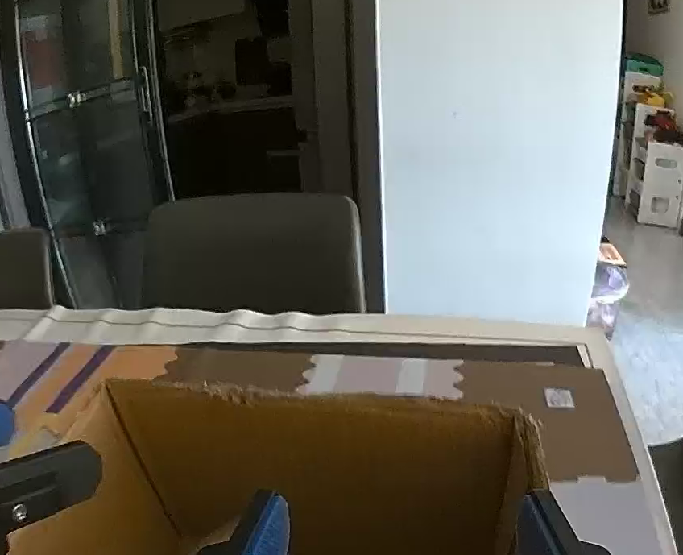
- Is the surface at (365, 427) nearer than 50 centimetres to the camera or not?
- Yep.
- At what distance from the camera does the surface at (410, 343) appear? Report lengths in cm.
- I'd say 54.3 centimetres.
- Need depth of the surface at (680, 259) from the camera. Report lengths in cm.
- Roughly 248.5 centimetres from the viewpoint.
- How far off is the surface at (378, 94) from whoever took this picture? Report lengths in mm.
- Maybe 1197 millimetres.
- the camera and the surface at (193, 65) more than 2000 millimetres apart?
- Yep.
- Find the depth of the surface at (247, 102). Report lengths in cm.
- Close to 337.2 centimetres.
